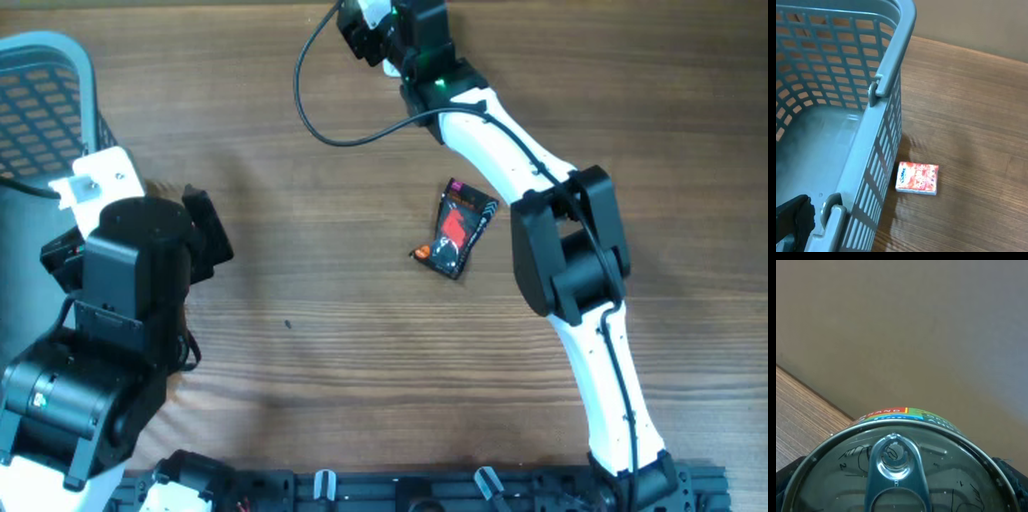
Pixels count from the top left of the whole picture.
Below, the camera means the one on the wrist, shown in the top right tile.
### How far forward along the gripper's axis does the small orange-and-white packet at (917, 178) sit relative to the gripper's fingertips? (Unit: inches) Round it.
10 inches

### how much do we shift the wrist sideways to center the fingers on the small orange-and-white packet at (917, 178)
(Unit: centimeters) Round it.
left by 2 centimeters

